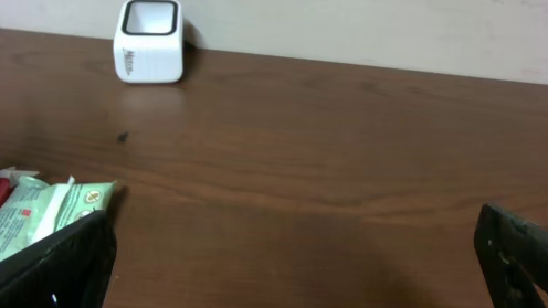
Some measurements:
From this vantage point, how far off is the green packet located at (42, 208)? In cm, please. Digits only.
26.7

Which way is the green packet located at (42, 208) from the fingertips, left or right, and how far? In cm, please.
18.6 left

